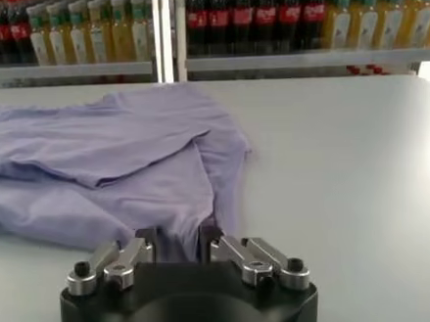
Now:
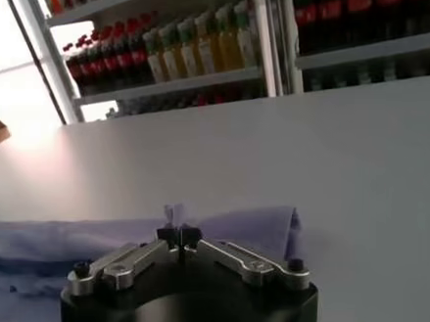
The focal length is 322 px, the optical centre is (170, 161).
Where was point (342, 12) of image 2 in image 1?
[228, 22]
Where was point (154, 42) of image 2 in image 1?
[39, 18]
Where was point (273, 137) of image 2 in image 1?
[180, 117]
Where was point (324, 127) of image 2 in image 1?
[227, 111]
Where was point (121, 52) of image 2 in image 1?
out of view
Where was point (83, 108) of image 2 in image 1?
out of view
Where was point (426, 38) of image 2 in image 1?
[289, 59]
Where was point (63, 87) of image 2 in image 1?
out of view
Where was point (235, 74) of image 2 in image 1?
[127, 67]
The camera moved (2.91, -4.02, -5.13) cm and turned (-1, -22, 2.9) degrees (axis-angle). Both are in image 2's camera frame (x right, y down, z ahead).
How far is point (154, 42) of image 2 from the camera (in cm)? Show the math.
Match in image 1: (39, 18)
Lens distortion: small
With the camera's turn undone = (39, 18) rotated by (1, 22, -2.9) degrees = (162, 26)
Parallax in y = 26 − 42 = -16 px
Pixels from centre = 26 − 161 = -135 px
Depth = (focal length × move down − pixels from centre × move ahead) / parallax = (322 × (-4.02) − (-135) × (-5.13)) / (-16) = (-1294.44 − 692.55) / (-16) = -1986.99 / (-16) = 124.2 cm
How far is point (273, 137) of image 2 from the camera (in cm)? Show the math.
Match in image 1: (180, 117)
Lens distortion: small
With the camera's turn undone = (180, 117) rotated by (1, 22, -2.9) degrees = (309, 103)
Parallax in x = 309 − 273 = 36 px
Pixels from centre = 309 − 170 = 139 px
Depth = (focal length × move right − pixels from centre × move ahead) / parallax = (322 × 2.91 − 139 × (-5.13)) / 36 = (937.02 − (-713.07)) / 36 = 1650.09 / 36 = 45.8 cm
